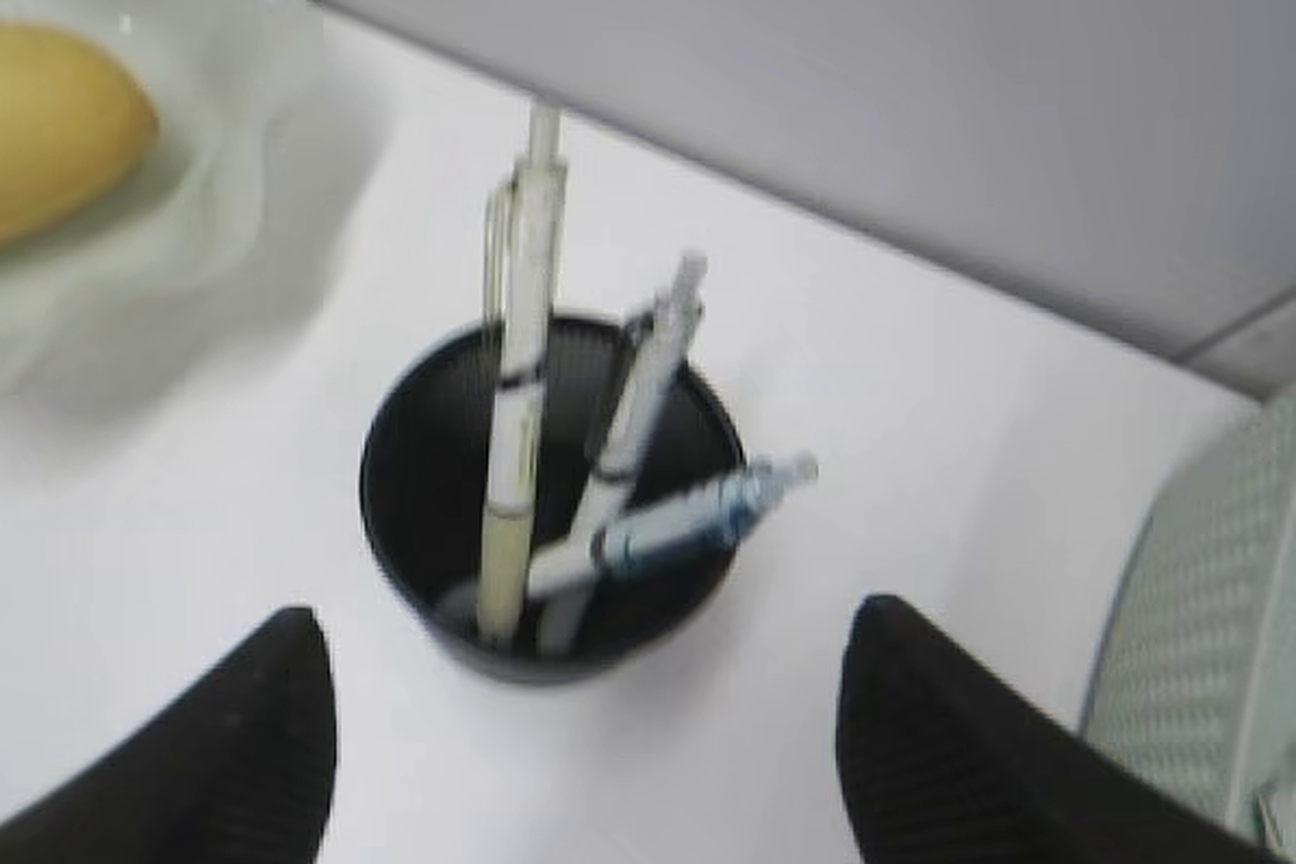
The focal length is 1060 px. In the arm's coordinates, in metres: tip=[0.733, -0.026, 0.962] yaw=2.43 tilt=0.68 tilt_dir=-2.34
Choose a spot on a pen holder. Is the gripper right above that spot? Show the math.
Pen holder: pixel (430, 435)
Where the gripper would land: (555, 711)
Error right in the picture ≈ -0.031 m
Error up in the picture ≈ 0.062 m
Picture right, in the arm's axes = (cos(yaw), sin(yaw)) = (cos(2.43), sin(2.43)) = (-0.757, 0.653)
Picture up, in the arm's axes = (-sin(yaw), cos(yaw)) = (-0.653, -0.757)
Move = error right × picture right + error up × picture up = -0.031 × (-0.757, 0.653) + 0.062 × (-0.653, -0.757) = (-0.017, -0.067) m
New position = tip + move = (0.733, -0.026) + (-0.017, -0.067) = (0.716, -0.093) m
Length of the move = √((-0.017)² + (-0.067)²) = 0.069 m
Lined up (within 0.02 m)? 0.069 ≥ 0.02, so no
